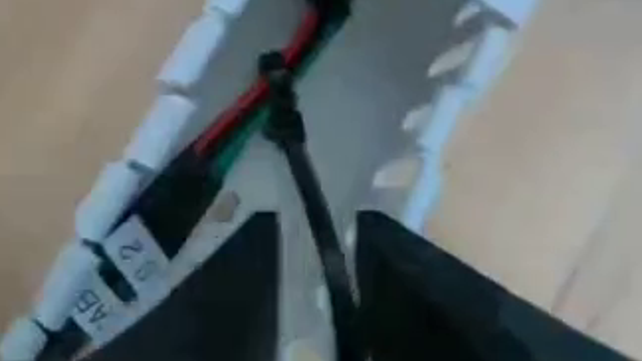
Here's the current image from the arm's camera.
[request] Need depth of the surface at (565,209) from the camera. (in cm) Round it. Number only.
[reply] 21
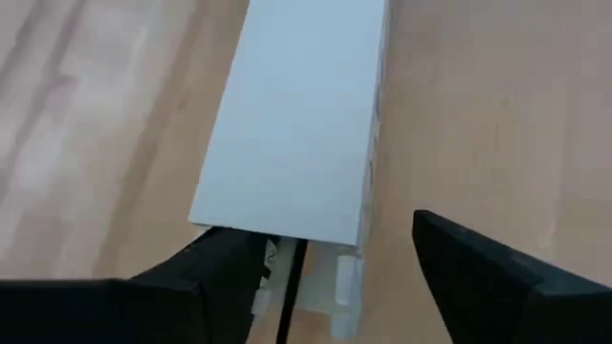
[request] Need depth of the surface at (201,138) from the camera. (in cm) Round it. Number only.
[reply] 21
